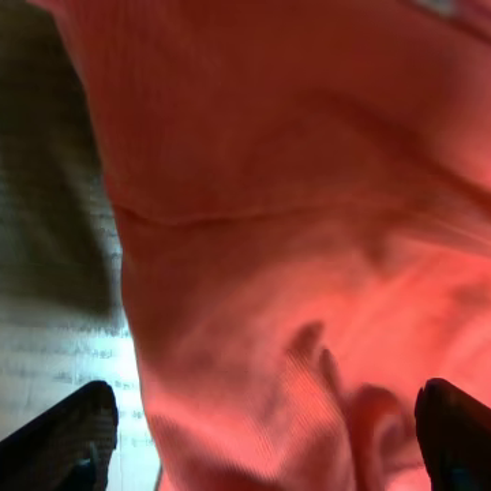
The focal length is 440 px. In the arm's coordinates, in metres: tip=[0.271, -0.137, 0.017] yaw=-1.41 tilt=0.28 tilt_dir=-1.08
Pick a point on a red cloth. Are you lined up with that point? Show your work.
Red cloth: at (366, 233)
Going straight down, the gripper lands at: (241, 345)
Gap right in the image: about 0.034 m
Gap up in the image: about 0.027 m
Image right, in the arm's axes = (cos(yaw), sin(yaw)) = (cos(-1.41), sin(-1.41)) = (0.160, -0.987)
Image up, in the arm's axes = (-sin(yaw), cos(yaw)) = (0.987, 0.160)
Move = gap right * image right + gap up * image up = 0.034 * (0.160, -0.987) + 0.027 * (0.987, 0.160) = (0.032, -0.029) m
Target = tip + move = (0.271, -0.137) + (0.032, -0.029) = (0.303, -0.166) m
Distance to move = sqrt(0.032^2 + (-0.029)^2) = 0.043 m
Lined up (within 0.02 m)? 0.043 >= 0.02, so no
